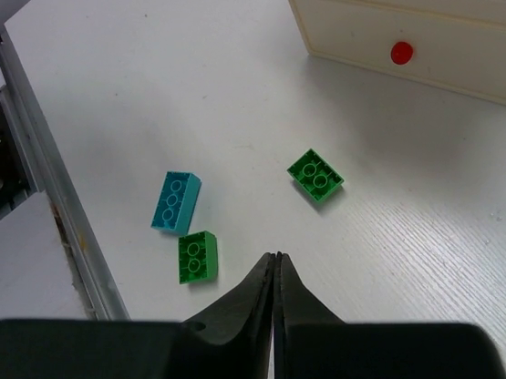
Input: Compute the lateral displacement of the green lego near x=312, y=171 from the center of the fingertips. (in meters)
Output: right by 0.025
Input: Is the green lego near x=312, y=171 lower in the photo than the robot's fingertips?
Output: no
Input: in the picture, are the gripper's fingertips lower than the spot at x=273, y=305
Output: no
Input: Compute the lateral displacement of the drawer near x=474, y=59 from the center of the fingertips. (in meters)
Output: right by 0.155
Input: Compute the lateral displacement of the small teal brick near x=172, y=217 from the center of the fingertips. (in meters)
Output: left by 0.117
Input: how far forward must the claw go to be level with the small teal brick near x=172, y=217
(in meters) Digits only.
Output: 0.154
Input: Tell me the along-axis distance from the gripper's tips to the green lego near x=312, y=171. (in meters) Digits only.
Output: 0.173
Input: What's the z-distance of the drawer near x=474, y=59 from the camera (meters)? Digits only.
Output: 0.289
